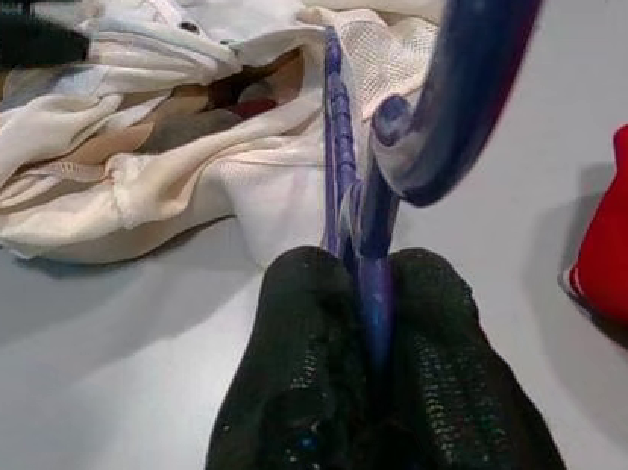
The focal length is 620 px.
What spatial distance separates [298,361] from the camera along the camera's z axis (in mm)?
64

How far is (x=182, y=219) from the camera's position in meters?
0.270

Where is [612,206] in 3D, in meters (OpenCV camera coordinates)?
(0.106, -0.010, 0.216)

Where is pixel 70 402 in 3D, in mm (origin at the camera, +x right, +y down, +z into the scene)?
(-86, 60, 218)

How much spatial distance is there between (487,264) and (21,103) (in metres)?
0.205

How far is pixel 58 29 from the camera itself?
25.4 centimetres

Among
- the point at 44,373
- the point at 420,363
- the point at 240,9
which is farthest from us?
the point at 240,9

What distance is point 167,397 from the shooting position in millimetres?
213

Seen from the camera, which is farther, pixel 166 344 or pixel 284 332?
pixel 166 344

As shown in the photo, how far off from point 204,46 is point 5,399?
0.532 feet

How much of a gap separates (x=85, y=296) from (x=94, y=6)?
0.484ft

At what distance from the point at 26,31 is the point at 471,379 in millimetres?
244

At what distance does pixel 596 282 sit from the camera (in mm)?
209

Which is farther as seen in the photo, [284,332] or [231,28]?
[231,28]

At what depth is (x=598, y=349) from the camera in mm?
196

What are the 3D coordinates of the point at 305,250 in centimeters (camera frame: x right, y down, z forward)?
(-0.1, 0.2, 8.6)

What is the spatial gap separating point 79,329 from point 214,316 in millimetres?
55

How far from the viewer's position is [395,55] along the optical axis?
318 millimetres

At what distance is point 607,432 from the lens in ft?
0.577

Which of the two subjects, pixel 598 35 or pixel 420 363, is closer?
pixel 420 363

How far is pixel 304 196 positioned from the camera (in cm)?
25.0

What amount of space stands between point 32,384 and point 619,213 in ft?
0.723

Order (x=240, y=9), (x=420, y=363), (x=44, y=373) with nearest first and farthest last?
(x=420, y=363) < (x=44, y=373) < (x=240, y=9)
